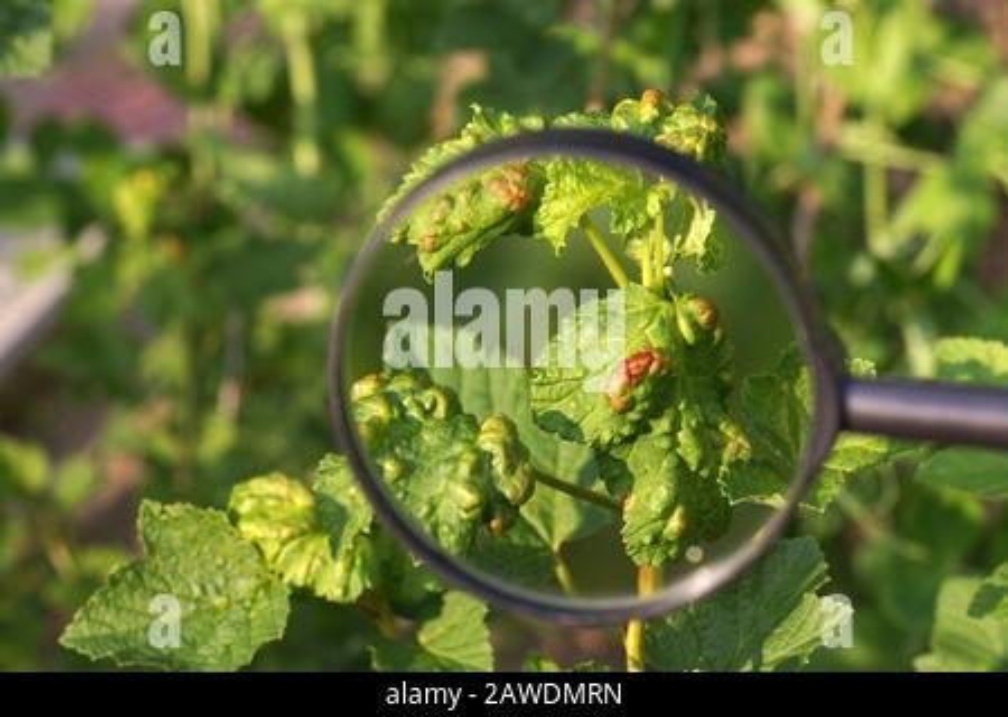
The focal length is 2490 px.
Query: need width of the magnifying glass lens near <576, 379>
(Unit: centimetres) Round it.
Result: From the image, the width of the magnifying glass lens near <576, 379> is estimated at 9 centimetres.
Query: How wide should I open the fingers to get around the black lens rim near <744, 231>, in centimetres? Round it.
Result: The physical width of the black lens rim near <744, 231> comes out to 9 centimetres.
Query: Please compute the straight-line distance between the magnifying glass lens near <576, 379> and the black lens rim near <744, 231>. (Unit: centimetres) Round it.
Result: distance from the magnifying glass lens near <576, 379> to the black lens rim near <744, 231> is roughly 7 centimetres
